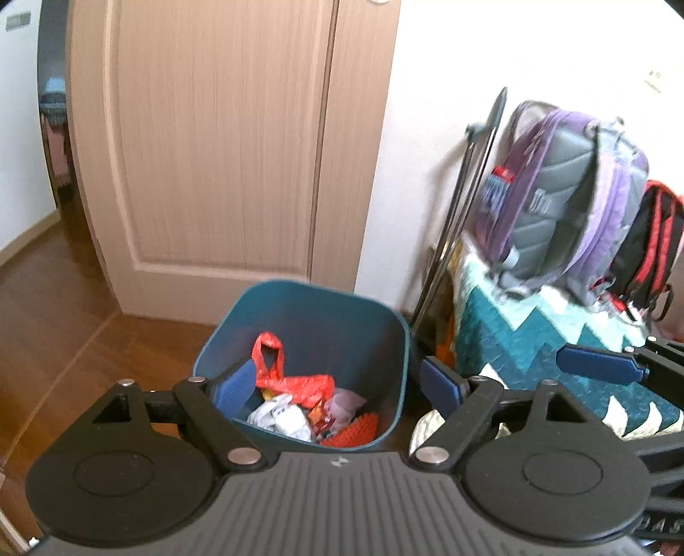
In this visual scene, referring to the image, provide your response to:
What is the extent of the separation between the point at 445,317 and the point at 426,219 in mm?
300

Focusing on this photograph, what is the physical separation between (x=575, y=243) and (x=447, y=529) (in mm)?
636

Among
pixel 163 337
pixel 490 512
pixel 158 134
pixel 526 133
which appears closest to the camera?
pixel 490 512

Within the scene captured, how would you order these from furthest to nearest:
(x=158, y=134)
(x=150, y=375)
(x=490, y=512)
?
(x=150, y=375)
(x=158, y=134)
(x=490, y=512)

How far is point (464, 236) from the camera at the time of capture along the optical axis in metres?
0.737

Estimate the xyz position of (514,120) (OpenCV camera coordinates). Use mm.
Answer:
(395, -370, 580)

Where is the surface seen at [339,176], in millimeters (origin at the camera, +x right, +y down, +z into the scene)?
(-2, -231, 667)

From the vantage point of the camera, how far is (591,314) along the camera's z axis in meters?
0.590

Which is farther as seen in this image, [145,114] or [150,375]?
[150,375]

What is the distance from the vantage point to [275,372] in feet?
1.709

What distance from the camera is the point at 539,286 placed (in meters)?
0.573

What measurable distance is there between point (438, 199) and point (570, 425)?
77.4 cm

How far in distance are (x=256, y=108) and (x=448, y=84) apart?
423 mm

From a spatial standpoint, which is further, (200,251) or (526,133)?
(200,251)

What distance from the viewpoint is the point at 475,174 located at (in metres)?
0.649

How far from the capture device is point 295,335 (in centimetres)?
49.7

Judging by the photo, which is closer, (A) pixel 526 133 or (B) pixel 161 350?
(A) pixel 526 133

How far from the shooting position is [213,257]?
798mm

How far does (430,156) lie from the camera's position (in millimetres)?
703

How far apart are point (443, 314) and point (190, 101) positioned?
0.866m

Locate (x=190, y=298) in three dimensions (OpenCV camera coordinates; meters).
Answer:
(-0.440, 0.044, 0.867)

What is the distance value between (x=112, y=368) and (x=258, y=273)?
21.44 inches

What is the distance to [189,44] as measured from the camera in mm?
461
